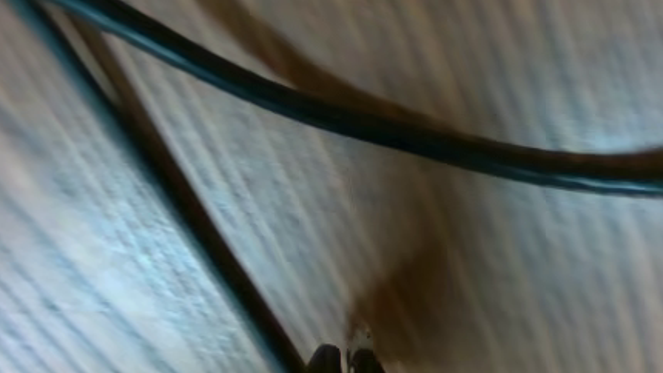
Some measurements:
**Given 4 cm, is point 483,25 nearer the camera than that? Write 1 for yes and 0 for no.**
0

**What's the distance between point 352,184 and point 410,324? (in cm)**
3.1

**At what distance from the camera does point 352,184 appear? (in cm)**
9.1

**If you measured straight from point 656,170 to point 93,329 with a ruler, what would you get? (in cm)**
11.6

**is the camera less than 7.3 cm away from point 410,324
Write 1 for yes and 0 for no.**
0

